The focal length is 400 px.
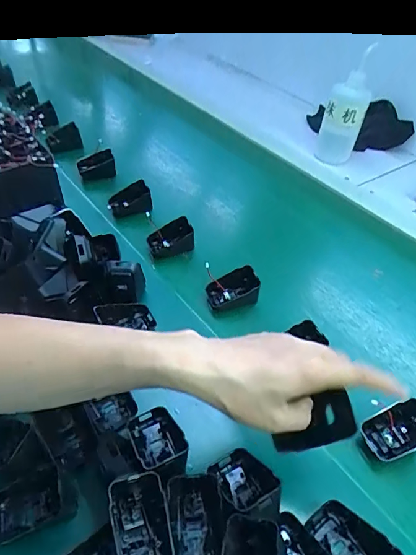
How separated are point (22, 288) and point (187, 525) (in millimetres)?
303

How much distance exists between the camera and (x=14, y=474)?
35.7 centimetres

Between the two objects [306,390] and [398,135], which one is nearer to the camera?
[306,390]

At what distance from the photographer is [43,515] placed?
0.345 m

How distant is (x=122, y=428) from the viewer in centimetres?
40.3

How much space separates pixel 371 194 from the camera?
0.800 m

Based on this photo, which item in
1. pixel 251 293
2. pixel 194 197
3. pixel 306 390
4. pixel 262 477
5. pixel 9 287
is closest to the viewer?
pixel 306 390

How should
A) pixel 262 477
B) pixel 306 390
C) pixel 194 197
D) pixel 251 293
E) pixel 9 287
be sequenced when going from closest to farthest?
pixel 306 390
pixel 262 477
pixel 9 287
pixel 251 293
pixel 194 197

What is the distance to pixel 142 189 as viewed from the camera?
69.7 cm

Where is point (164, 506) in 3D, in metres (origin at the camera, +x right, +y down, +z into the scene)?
(-0.035, 0.187, 0.329)

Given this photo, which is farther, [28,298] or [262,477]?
[28,298]

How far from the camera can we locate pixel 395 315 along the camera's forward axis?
0.555 m

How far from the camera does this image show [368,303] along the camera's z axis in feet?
1.854

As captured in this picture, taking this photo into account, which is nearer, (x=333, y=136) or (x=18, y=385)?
(x=18, y=385)

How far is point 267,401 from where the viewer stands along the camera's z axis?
287 mm

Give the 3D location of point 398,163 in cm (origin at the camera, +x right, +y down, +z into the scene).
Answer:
(43.4, -25.9, 92.1)

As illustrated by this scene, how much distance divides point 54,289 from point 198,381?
0.816 ft

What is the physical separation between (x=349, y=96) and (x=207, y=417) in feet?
2.270

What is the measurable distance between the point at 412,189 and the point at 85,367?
2.574 feet

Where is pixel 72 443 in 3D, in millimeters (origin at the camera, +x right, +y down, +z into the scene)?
(-132, 162, 394)

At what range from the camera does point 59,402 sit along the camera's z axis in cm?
32.0

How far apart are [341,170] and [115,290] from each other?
23.21 inches

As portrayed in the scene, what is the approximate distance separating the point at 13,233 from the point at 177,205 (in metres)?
0.339
